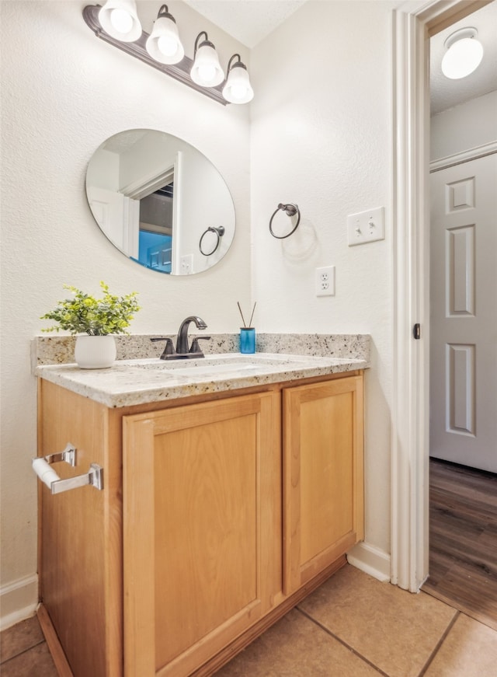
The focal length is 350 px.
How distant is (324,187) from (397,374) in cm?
79

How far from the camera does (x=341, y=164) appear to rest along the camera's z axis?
136 cm

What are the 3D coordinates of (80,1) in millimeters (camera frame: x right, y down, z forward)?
(-574, -1151, 1197)

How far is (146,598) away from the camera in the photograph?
27.3 inches

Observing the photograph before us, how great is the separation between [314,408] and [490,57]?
6.68 ft

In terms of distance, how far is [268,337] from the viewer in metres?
1.62

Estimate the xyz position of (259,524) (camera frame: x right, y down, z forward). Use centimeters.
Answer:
(3, 48, 91)

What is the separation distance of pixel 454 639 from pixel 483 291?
69.9 inches

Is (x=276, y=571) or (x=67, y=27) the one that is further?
(x=67, y=27)

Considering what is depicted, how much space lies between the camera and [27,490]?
111 centimetres

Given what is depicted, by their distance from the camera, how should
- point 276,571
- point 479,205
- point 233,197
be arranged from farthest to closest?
point 479,205
point 233,197
point 276,571

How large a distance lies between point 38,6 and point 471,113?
7.44 ft

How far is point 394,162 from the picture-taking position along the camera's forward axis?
119 centimetres

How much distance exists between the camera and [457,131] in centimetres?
217

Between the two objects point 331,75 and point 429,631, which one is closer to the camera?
point 429,631

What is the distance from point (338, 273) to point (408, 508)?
861 millimetres

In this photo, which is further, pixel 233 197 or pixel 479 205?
pixel 479 205

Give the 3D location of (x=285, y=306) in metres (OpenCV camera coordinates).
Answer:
(0.17, -0.14, 1.58)

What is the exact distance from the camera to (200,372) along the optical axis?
49.6 inches

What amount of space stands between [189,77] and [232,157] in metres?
0.35

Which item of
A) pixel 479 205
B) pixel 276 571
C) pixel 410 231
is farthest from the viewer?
pixel 479 205

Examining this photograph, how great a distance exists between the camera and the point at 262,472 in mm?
915

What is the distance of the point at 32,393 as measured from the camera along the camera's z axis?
3.63 feet
